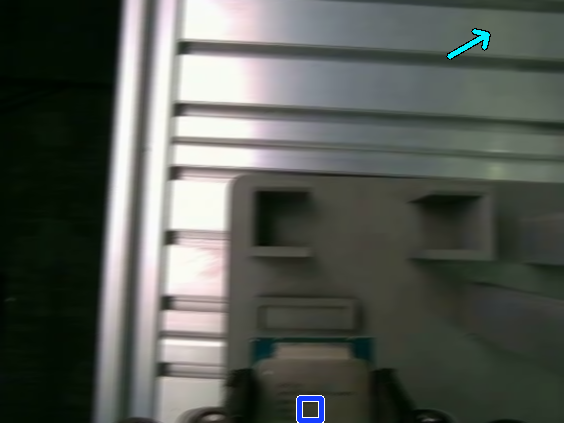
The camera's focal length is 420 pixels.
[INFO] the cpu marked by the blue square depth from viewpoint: 14.6 cm
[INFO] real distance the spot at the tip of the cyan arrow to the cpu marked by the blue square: 24.7 cm
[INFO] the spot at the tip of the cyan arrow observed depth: 26.1 cm
